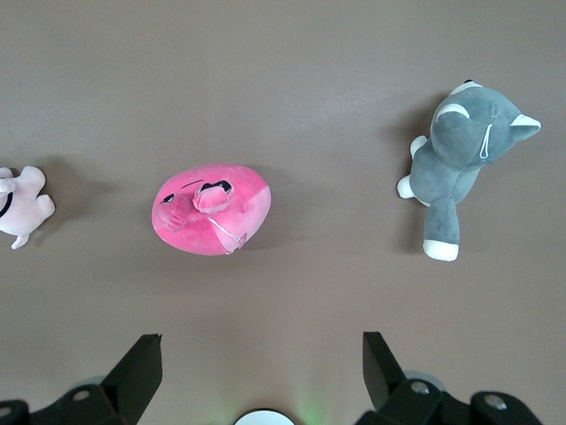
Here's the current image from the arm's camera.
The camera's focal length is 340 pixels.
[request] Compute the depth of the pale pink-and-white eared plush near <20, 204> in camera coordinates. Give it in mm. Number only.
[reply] 566
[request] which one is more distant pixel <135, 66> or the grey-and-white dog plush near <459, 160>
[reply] pixel <135, 66>
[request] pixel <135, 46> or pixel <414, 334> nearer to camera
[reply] pixel <135, 46>
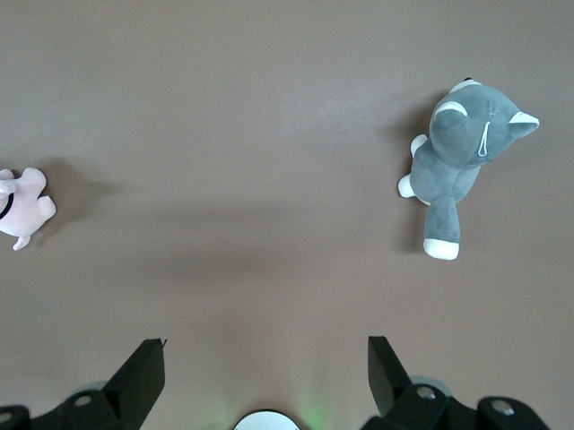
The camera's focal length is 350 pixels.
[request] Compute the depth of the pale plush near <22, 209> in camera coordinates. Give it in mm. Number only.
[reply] 579
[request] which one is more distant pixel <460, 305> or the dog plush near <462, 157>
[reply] pixel <460, 305>
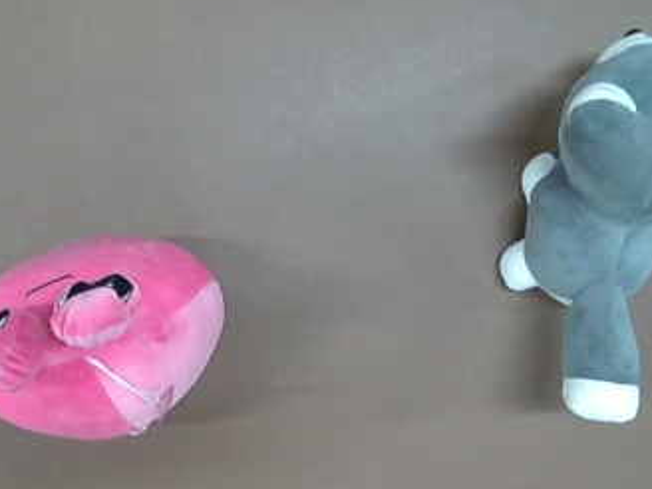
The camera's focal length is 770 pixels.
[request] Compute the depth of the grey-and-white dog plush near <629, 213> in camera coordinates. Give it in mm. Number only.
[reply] 539
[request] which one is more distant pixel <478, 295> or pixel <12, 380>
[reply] pixel <478, 295>
